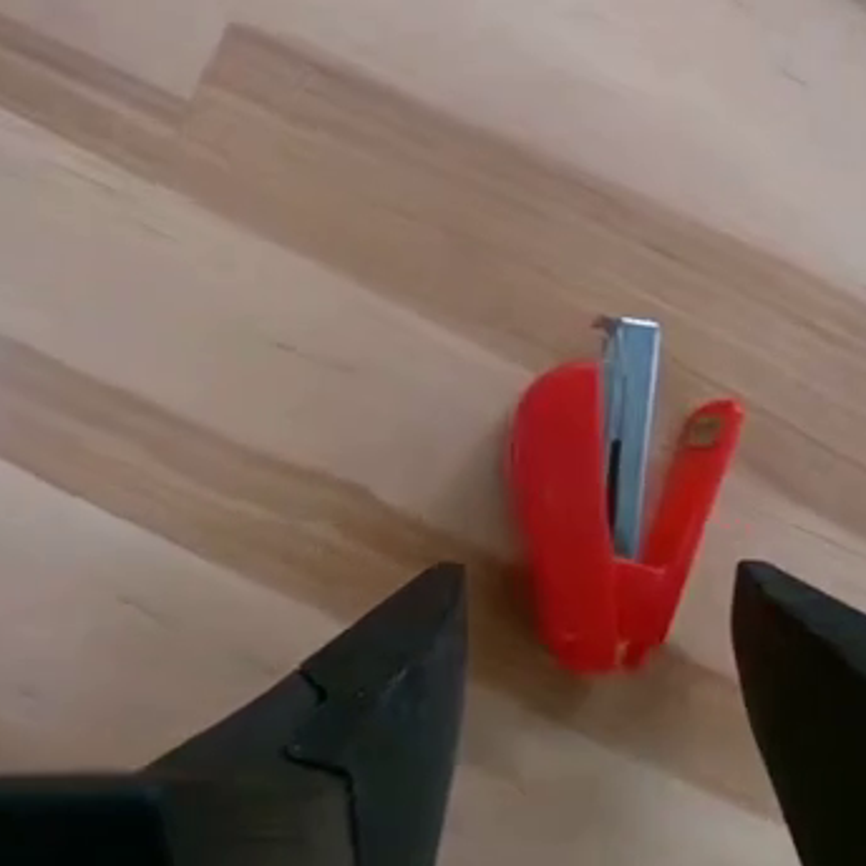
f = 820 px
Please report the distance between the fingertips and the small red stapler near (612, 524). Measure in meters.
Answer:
0.01
